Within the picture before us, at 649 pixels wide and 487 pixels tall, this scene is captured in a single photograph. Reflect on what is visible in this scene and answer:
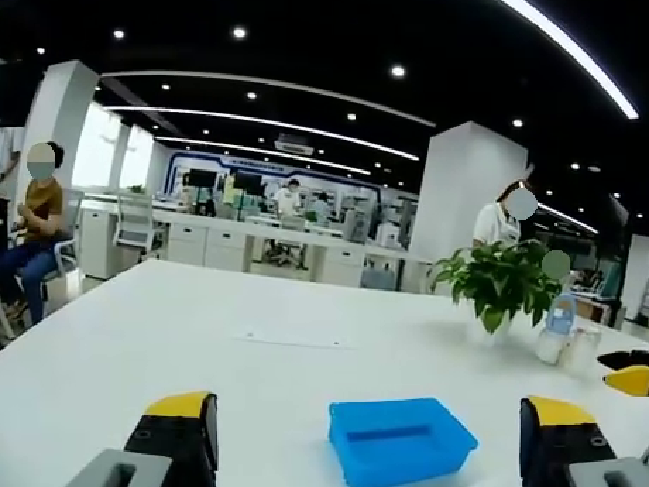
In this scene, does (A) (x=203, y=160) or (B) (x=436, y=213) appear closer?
(B) (x=436, y=213)

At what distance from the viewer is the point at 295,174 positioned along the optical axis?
19.049 ft

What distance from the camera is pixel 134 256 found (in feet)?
8.505

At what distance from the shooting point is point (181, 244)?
2567 millimetres

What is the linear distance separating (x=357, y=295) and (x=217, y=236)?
1.899 m

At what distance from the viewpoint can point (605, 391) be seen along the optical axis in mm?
412

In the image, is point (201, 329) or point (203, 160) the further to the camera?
point (203, 160)

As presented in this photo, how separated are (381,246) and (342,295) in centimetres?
249.4

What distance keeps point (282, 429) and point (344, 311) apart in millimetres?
586

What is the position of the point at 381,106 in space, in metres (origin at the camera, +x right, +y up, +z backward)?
(0.714, 1.855, -3.655)

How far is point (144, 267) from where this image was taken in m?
0.940

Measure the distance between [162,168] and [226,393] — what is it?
275.73 inches

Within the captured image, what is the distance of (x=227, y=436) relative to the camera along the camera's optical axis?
0.307 metres

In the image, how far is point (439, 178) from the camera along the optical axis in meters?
3.408

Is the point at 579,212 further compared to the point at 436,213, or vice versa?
the point at 579,212

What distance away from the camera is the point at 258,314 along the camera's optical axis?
763 mm

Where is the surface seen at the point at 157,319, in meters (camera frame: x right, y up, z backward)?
(-0.387, -0.165, -0.585)
